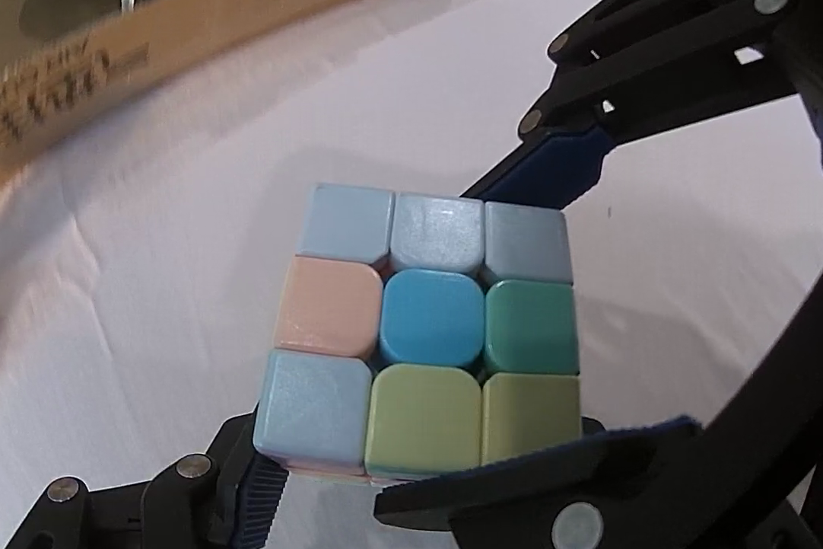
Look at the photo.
1. What width must the gripper clear to close on the pastel cube at (431, 323), in inches? Tell me briefly.
About 0.7in.
2. What's the as-the-crow-flies distance from the cardboard box at (68, 55) to the pastel cube at (431, 323), in inches? Tell me briefly.
8.2in or so.
